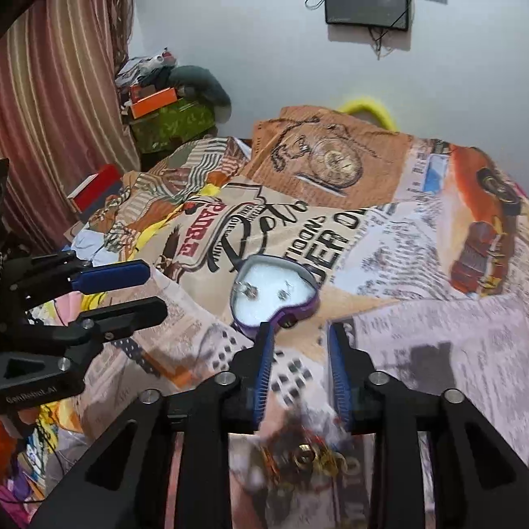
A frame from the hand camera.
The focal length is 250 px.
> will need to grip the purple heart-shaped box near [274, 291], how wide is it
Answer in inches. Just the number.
4.0
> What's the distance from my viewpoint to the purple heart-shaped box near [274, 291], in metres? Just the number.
0.291
